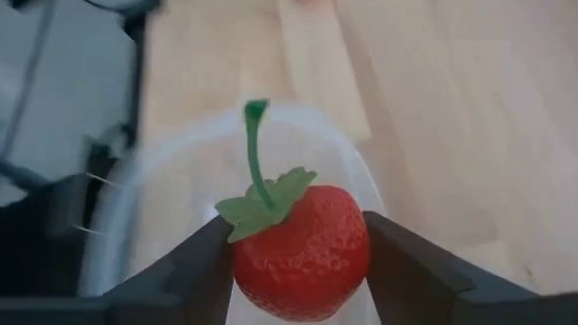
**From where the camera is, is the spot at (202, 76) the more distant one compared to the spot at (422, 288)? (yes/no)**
Yes

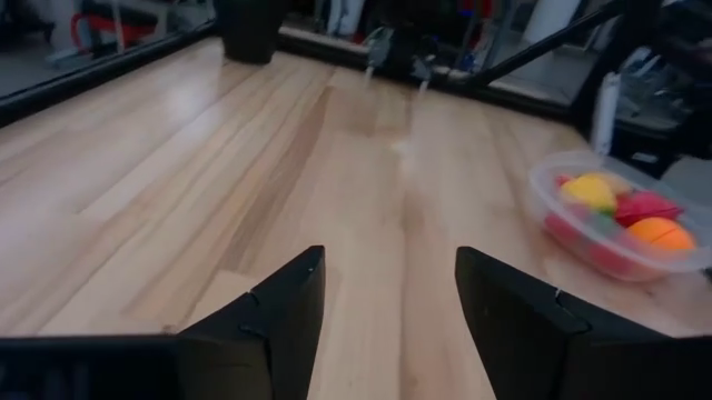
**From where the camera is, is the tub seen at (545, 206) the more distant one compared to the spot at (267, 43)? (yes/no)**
No

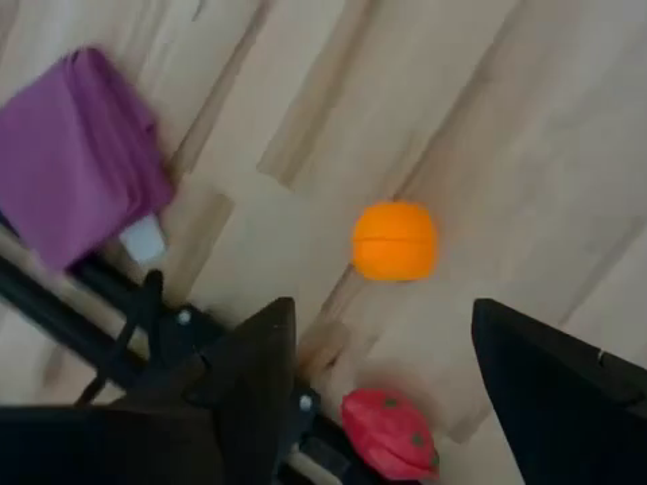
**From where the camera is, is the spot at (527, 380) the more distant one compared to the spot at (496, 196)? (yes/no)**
No

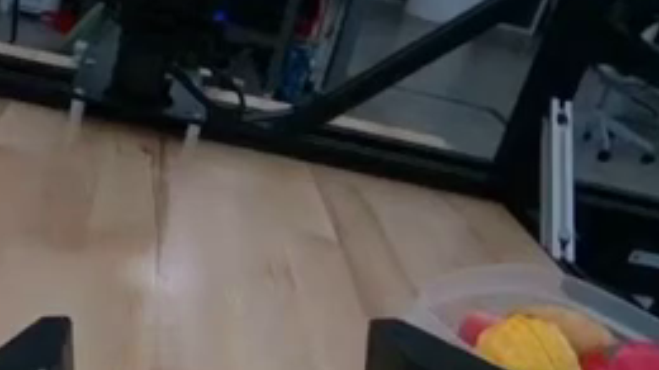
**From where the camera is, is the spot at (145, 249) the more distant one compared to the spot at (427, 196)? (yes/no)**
No

